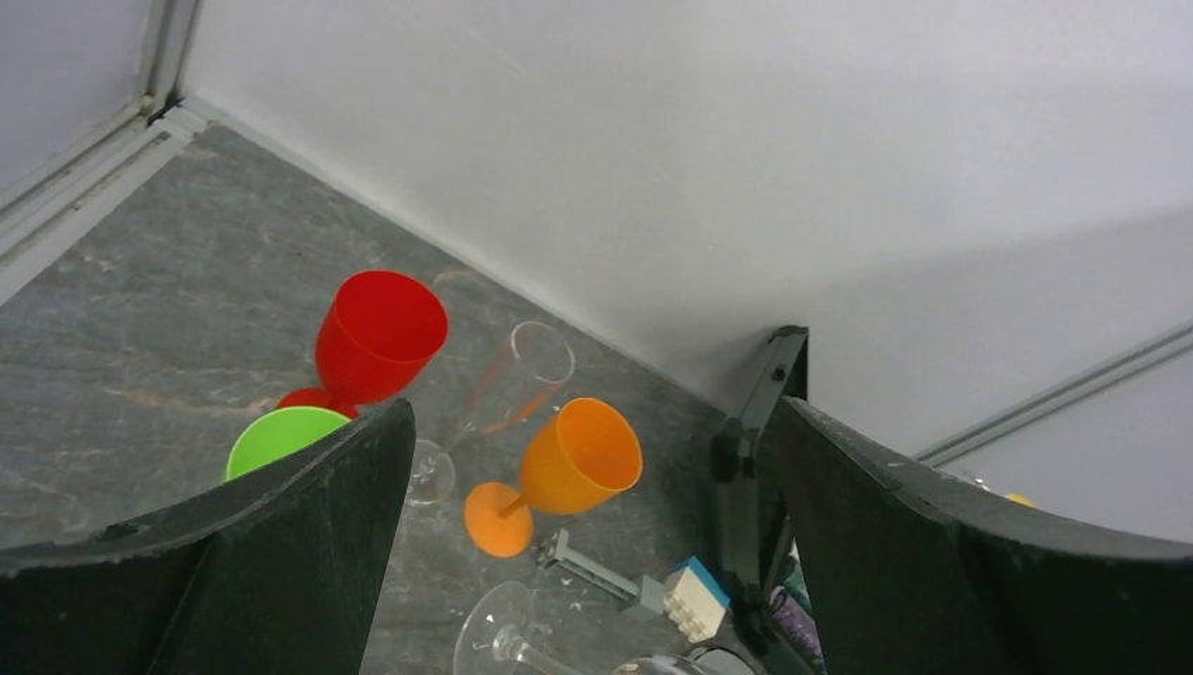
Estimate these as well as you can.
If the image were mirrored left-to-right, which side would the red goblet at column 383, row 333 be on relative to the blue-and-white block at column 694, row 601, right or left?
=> right
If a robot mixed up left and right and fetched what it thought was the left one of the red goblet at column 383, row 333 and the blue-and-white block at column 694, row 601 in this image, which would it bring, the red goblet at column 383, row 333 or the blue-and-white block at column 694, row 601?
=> the blue-and-white block
